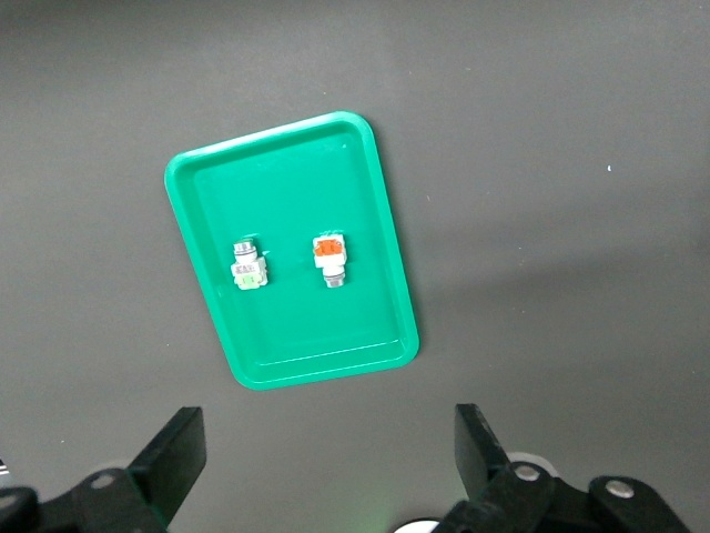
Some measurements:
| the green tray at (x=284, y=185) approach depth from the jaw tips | 39.1 cm |
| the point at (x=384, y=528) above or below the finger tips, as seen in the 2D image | below |
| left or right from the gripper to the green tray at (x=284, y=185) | left |
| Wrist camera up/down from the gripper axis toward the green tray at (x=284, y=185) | up |
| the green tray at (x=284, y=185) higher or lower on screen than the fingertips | higher |
